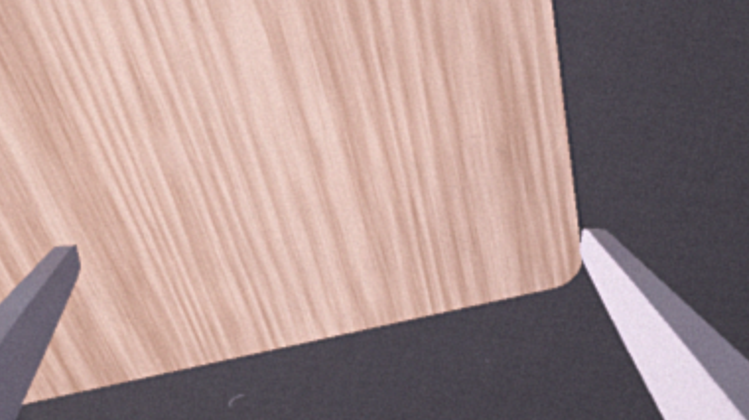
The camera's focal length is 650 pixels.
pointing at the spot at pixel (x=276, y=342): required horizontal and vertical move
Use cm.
About 2.3 cm to the left and 16.0 cm down.
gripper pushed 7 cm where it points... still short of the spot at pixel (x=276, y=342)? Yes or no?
yes
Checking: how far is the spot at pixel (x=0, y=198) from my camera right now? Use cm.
Estimated at 27.2 cm.
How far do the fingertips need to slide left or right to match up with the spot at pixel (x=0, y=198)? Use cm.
13.6 cm to the left, approximately.
